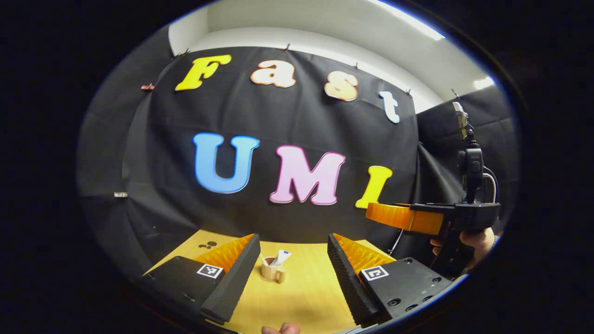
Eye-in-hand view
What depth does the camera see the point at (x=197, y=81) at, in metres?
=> 0.563 m
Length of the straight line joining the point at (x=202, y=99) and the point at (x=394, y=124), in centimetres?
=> 115.2 cm
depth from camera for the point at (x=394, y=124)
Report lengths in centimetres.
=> 77.0 cm
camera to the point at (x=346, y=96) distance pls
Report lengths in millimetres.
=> 714 mm
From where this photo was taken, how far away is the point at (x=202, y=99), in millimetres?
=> 583 mm
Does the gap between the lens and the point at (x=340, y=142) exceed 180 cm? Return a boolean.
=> false
